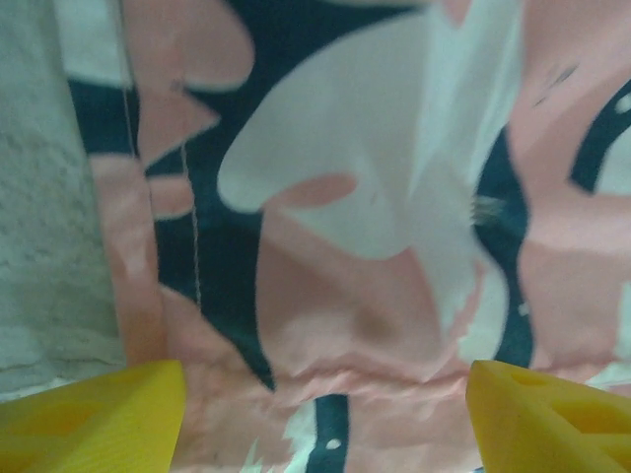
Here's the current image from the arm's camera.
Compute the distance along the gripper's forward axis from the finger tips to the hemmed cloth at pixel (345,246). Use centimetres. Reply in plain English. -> Projected onto the approach axis, the distance from the fingertips to the hemmed cloth at pixel (345,246) comes to 1.9 centimetres.
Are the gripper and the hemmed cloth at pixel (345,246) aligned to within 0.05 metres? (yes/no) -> Yes.
